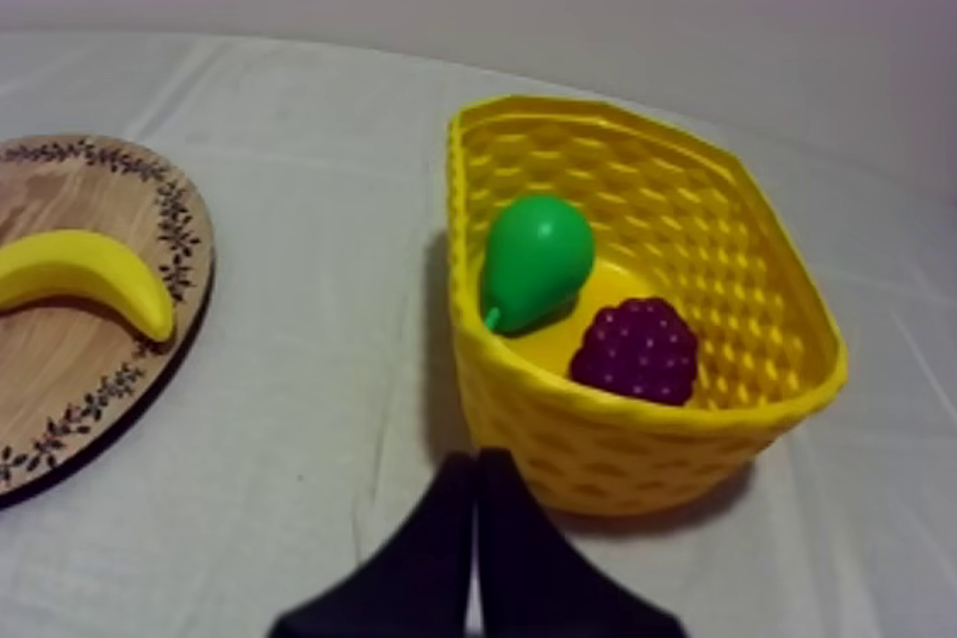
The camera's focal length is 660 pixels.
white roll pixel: Not in the image.
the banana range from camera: 293 millimetres.
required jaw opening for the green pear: 58 millimetres.
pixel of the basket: (660, 458)
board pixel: (16, 408)
